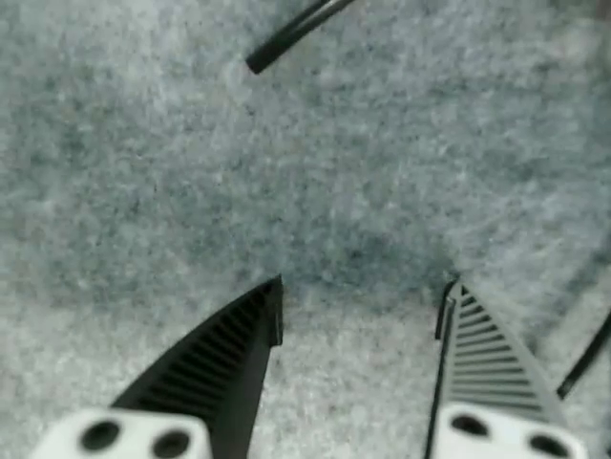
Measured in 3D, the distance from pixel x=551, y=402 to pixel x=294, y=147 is 8.1 centimetres.
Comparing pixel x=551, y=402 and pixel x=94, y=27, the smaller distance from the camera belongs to pixel x=551, y=402.
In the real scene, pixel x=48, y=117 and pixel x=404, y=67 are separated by 9.7 centimetres, point to point.
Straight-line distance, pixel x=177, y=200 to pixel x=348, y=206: 4.8 centimetres.
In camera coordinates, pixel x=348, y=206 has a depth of 11.8 centimetres.
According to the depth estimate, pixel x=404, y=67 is 11.1 centimetres from the camera.
